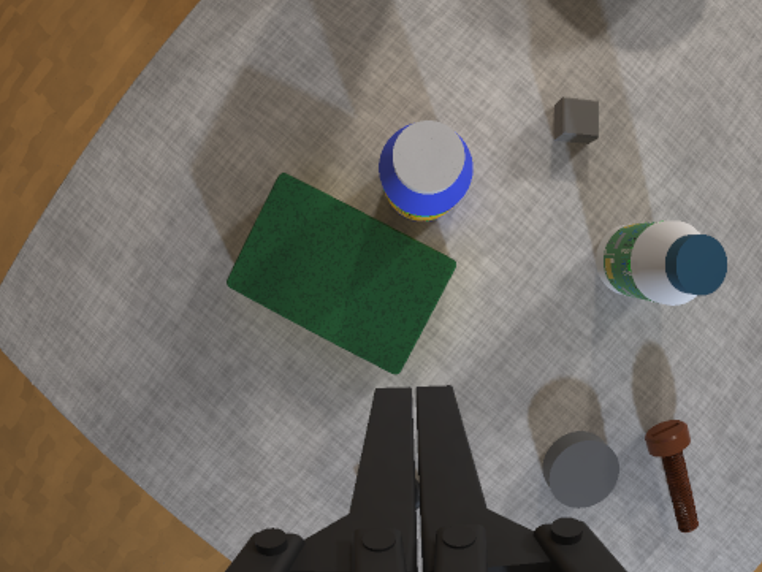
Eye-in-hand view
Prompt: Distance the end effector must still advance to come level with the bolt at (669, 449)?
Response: 183mm more.

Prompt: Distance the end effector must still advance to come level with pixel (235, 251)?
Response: 237mm more.

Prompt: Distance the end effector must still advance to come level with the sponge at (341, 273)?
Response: 202mm more.

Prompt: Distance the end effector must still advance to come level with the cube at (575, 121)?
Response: 228mm more.

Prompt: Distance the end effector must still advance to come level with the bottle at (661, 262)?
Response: 150mm more.

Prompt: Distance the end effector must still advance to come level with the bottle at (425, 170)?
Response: 122mm more.

